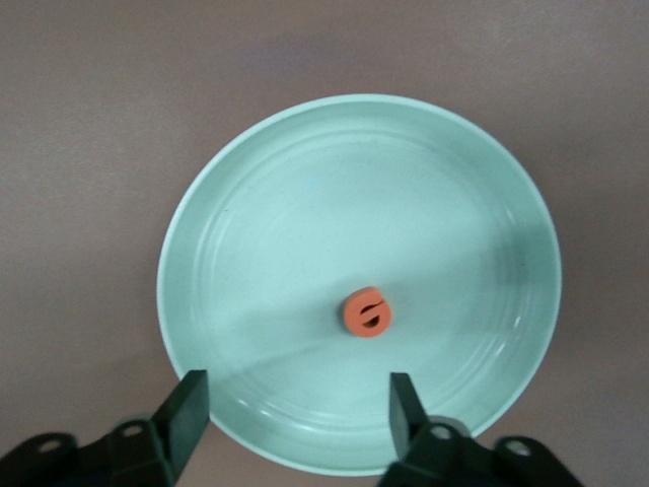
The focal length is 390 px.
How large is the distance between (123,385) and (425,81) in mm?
235

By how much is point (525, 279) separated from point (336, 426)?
5.24 inches

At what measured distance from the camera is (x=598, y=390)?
23.8 cm

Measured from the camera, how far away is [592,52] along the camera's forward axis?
0.633ft

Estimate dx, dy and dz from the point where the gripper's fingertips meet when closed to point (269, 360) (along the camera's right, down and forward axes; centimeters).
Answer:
(-2.1, 0.5, 5.5)

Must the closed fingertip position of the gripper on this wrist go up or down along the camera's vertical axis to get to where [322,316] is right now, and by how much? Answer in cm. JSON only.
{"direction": "up", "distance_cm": 2.1}

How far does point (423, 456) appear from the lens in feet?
0.328

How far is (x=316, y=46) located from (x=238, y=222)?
0.309 feet

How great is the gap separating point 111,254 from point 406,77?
0.178 m

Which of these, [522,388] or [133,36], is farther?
[522,388]

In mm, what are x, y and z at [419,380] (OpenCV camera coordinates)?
(53, 79, 227)

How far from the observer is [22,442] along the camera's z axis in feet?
0.762

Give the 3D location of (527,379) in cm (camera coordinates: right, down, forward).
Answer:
(10.6, 7.1, 20.5)

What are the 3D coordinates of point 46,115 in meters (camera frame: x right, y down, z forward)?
(-0.138, -0.064, 0.191)

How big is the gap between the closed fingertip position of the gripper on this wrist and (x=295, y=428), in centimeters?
7.4

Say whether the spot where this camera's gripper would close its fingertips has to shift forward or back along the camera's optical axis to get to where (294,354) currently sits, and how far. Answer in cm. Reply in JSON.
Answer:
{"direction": "forward", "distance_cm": 5.6}

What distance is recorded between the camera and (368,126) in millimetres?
185

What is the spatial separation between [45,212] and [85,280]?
1.59 inches

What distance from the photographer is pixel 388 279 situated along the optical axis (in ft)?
0.697

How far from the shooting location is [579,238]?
215mm

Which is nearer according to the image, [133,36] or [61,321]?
[133,36]

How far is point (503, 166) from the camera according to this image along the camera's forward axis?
18.2 cm

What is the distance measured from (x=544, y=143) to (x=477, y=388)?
137 mm

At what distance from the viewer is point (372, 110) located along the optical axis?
17.6 centimetres
